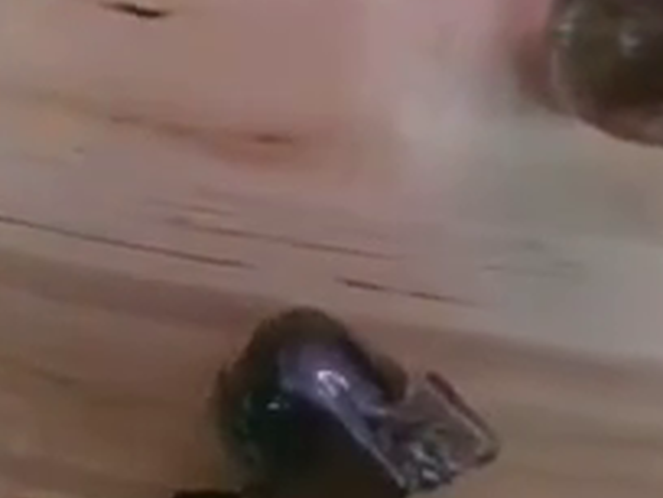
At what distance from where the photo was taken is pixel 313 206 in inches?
3.92

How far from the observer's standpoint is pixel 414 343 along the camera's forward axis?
0.103 meters

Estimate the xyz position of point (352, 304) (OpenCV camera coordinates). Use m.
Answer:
(0.002, 0.005, 0.101)

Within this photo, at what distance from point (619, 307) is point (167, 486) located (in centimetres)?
4.7

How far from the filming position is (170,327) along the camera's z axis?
0.325 ft

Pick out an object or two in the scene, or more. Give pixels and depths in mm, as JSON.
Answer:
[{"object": "dark brown skull trinket", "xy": [336, 424], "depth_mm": 99}]

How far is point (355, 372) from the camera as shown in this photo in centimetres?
10.0

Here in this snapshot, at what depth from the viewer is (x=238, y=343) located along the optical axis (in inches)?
3.95

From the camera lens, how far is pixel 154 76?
9.6 centimetres

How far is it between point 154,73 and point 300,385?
0.103 feet

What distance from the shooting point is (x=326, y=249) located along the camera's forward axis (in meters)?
0.100

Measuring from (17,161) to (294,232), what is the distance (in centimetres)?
2.6

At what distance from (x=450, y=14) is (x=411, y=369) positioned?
33 millimetres

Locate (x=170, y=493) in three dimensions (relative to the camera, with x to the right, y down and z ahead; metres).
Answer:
(-0.016, 0.024, 0.101)

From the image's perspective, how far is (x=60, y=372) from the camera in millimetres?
98
